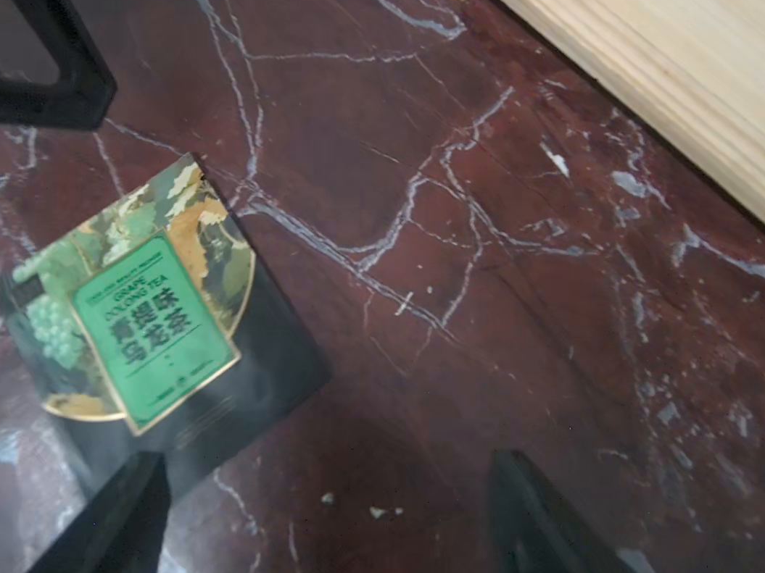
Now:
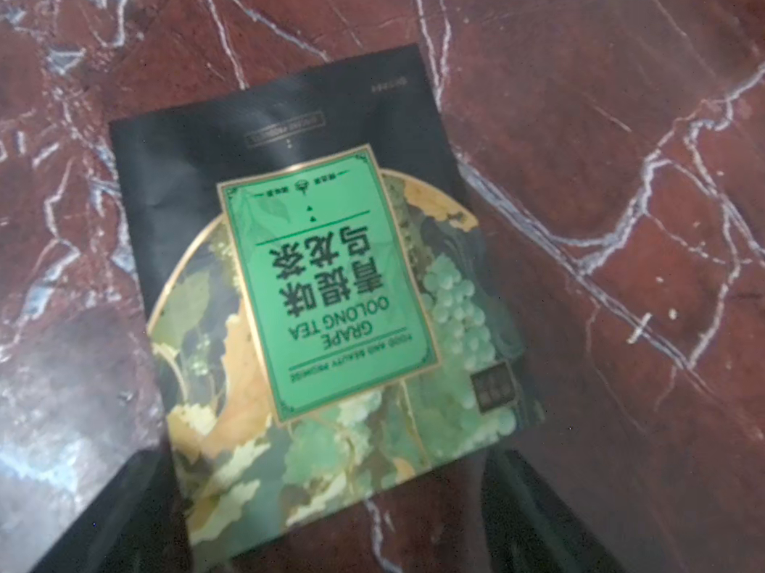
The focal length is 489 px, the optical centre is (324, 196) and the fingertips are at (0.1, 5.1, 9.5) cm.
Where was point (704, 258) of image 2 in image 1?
[454, 246]
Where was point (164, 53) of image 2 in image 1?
[61, 166]
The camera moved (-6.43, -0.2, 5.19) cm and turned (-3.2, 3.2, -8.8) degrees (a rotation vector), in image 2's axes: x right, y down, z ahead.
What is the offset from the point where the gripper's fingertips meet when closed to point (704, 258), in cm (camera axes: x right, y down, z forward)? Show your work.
Match in image 1: (454, 246)
Lens distortion: small
Without the rotation = (454, 246) rotated by (3.2, -3.2, 8.8) degrees = (418, 235)
Disparity in x = 418 - 704 = -286 px
Pixels from centre = 418 - 324 = 94 px
Depth = (focal length * move right - pixels from centre * move ahead) / disparity = (489 * (-6.43) - 94 * 5.19) / (-286) = (-3144.27 - 487.86) / (-286) = -3632.13 / (-286) = 12.7 cm
Right of the camera = (x - centre x) * depth / focal length = (704 - 324) * 12.7 / 489 = 9.9 cm
Down from the camera = (y - centre y) * depth / focal length = (258 - 196) * 12.7 / 489 = 1.6 cm
Offset = (right, down, depth) - fingertips = (9.9, 1.6, 12.7) - (0.1, 5.1, 9.5) = (9.8, -3.5, 3.2) cm
Would closing now pinch that exact spot? no
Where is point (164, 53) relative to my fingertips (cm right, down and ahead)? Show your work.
Match in image 1: (61, 166)
Lens distortion: small
Without the rotation = (61, 166) rotated by (3.2, -3.2, 8.8) degrees = (33, 93)
Disparity in x = 33 - 164 = -131 px
Pixels from centre = 33 - 324 = -291 px
Depth = (focal length * move right - pixels from centre * move ahead) / disparity = (489 * (-6.43) - (-291) * 5.19) / (-131) = (-3144.27 - (-1510.29)) / (-131) = -1633.98 / (-131) = 12.5 cm
Right of the camera: about -4.1 cm
Down from the camera: about -3.4 cm
Offset = (right, down, depth) - fingertips = (-4.1, -3.4, 12.5) - (0.1, 5.1, 9.5) = (-4.2, -8.5, 3.0) cm
Would closing now pinch that exact spot? no
